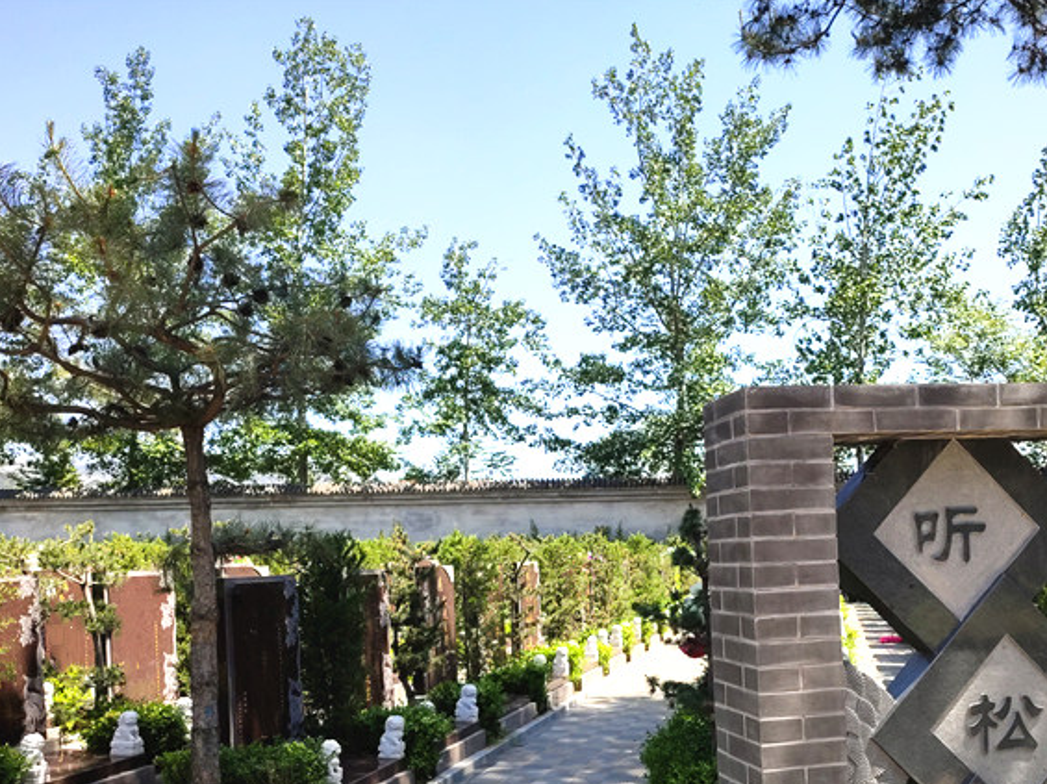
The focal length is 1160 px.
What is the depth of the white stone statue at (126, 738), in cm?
795.7
